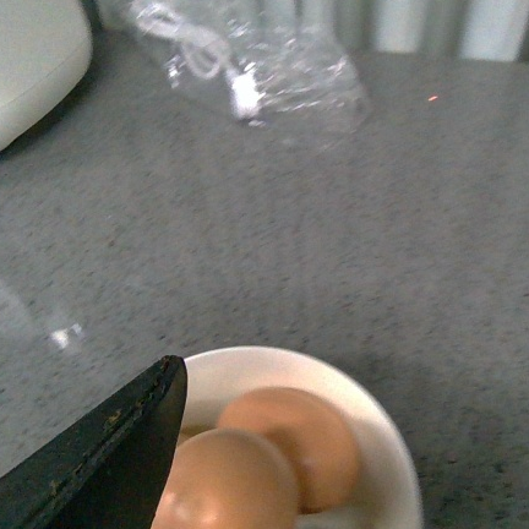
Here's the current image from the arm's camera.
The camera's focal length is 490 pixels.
> gripper to the white bowl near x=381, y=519 move?? left right up down fwd back
(in meters) Answer in JSON. Positive means right and up and forward.
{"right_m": 0.007, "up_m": -0.087, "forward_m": 0.022}
